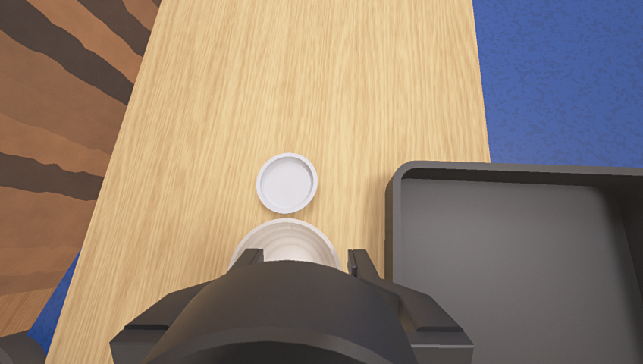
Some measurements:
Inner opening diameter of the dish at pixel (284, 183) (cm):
5
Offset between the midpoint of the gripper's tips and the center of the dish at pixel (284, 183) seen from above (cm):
7
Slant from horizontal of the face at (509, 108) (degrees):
0
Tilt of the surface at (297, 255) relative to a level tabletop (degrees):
0
